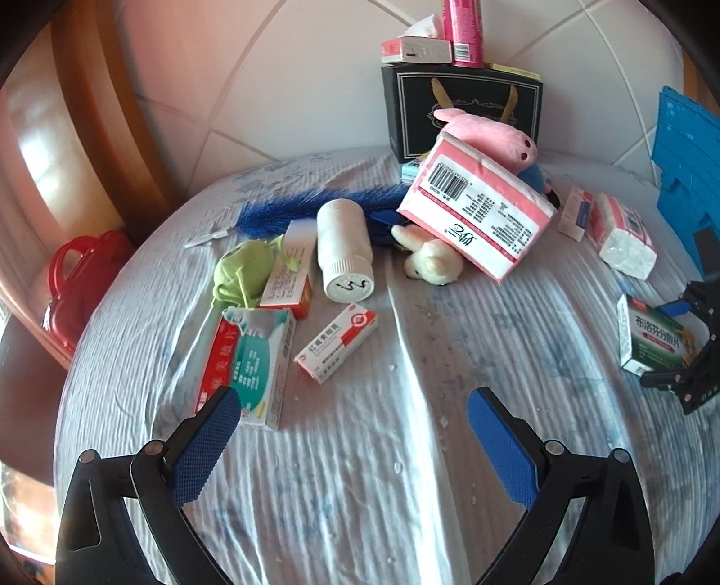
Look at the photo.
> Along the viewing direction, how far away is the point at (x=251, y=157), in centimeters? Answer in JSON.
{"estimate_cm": 54.3}
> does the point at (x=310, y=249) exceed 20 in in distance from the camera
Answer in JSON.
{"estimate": false}
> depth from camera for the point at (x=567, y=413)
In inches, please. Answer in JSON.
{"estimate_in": 6.3}
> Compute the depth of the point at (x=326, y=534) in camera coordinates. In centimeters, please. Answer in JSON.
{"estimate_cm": 14.1}
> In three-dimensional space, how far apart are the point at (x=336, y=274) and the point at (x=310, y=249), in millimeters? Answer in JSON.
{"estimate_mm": 72}
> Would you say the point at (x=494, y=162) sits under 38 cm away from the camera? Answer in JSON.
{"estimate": true}
